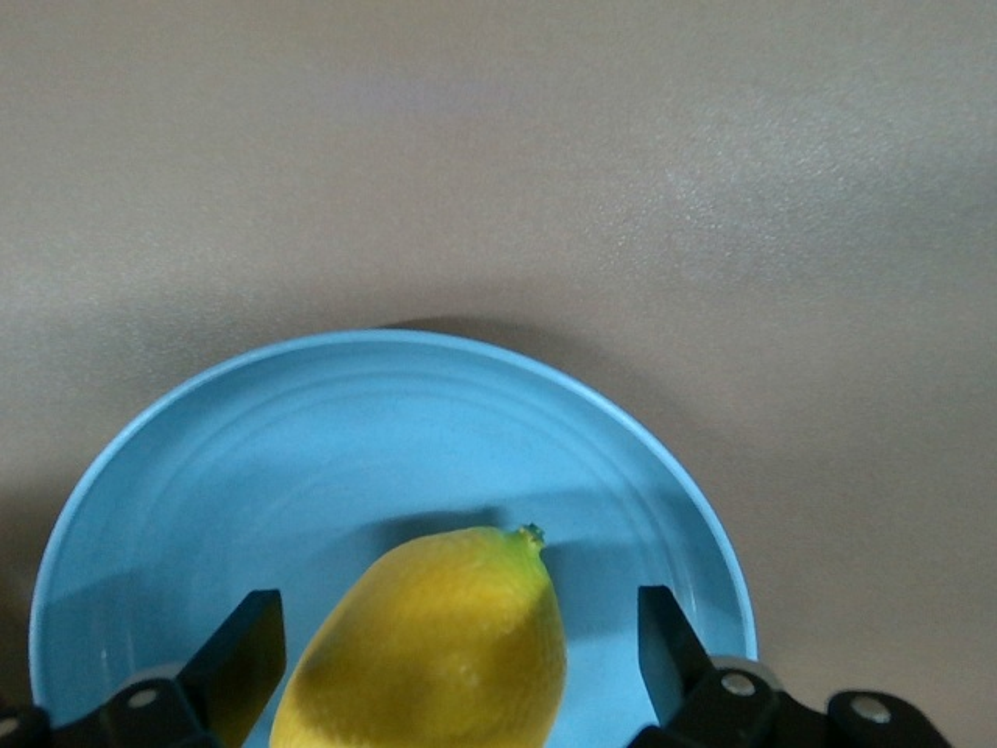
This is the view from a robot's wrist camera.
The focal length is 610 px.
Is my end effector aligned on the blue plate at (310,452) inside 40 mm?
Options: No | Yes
No
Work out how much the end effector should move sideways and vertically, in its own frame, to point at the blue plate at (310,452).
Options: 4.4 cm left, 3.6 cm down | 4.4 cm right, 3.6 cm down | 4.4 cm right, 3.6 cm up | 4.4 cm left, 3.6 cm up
4.4 cm left, 3.6 cm up
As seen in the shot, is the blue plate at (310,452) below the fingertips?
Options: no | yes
no
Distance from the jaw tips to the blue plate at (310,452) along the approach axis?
1.5 cm
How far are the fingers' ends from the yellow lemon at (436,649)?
3.2 cm
